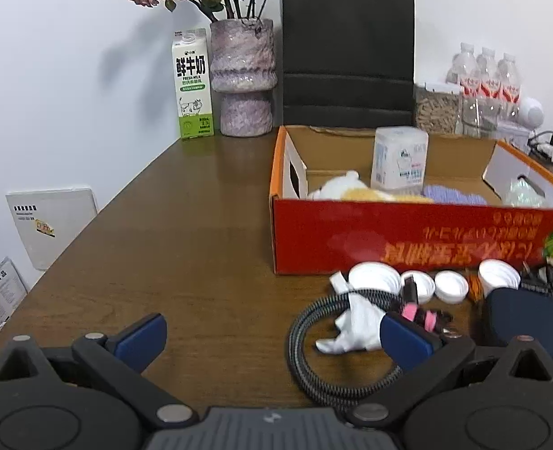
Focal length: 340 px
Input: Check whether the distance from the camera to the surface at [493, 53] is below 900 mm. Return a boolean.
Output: true
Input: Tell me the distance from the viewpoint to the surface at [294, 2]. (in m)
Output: 0.537 m
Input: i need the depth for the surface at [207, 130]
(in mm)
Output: 692 mm
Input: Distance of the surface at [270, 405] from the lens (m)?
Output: 0.178 m
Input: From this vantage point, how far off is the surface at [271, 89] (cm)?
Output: 65.7 cm
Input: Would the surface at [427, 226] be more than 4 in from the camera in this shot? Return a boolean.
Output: true
